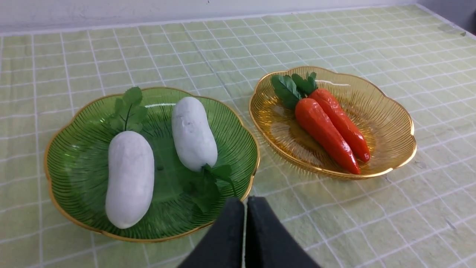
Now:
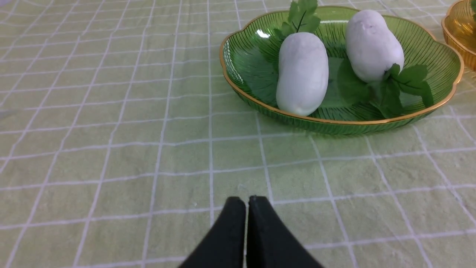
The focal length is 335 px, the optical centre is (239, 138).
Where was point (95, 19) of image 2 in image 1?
out of view
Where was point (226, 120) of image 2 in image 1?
[58, 235]
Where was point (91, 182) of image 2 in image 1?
out of view
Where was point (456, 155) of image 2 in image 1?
hidden
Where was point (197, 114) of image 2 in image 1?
[26, 232]
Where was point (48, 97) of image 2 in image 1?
out of view
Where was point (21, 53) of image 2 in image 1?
out of view
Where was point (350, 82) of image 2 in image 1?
[178, 167]
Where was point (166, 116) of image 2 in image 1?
out of view
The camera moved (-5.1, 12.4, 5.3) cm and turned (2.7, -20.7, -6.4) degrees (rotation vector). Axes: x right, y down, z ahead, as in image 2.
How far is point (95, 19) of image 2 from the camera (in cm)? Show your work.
In image 1: out of view, so can't triangulate
Estimated depth ~ 55.0 cm
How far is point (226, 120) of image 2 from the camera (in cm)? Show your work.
In image 1: (58, 235)
Lens distortion: small
Without the rotation = (58, 235) rotated by (-2.7, 20.7, 6.4) degrees = (183, 228)
Disparity in y = 228 - 120 = 108 px
Pixels from centre = 228 - 138 = 90 px
Depth = (focal length * move down - pixels from centre * move ahead) / disparity = (335 * 12.4 - 90 * 5.3) / 108 = (4154 - 477) / 108 = 3677 / 108 = 34.0 cm
